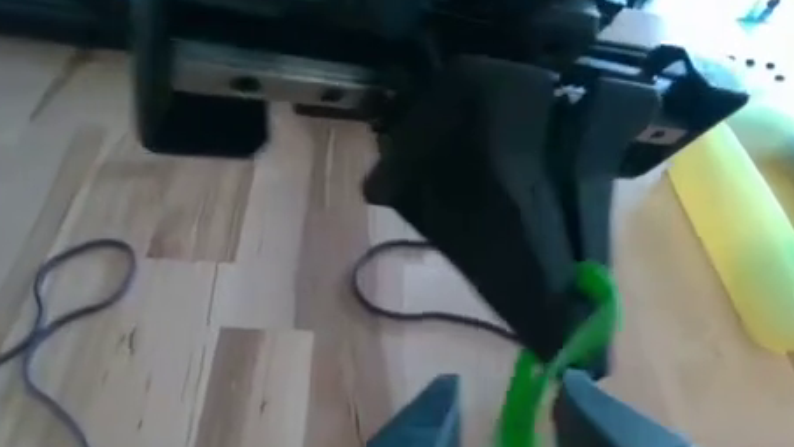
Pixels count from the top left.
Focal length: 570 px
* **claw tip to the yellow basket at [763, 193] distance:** 27.0 cm
